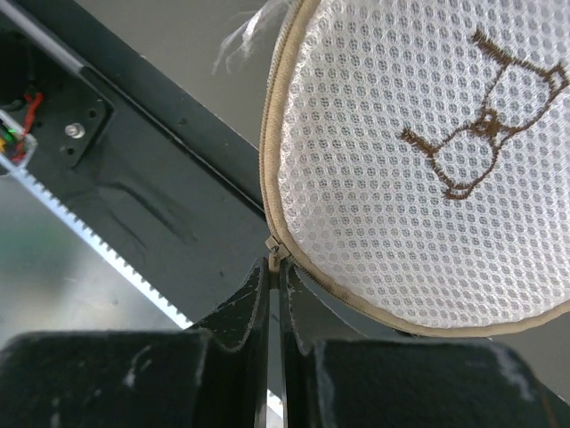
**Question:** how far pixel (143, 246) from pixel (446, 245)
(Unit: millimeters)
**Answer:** About 260 millimeters.

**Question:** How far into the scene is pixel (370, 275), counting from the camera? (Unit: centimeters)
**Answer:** About 13.5 centimeters.

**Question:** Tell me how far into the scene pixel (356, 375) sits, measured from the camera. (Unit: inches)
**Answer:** About 1.3 inches.

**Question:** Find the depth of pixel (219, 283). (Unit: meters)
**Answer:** About 0.301 meters.

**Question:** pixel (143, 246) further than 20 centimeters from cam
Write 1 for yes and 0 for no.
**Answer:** 1

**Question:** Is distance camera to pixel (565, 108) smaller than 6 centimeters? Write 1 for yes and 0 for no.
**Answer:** 0

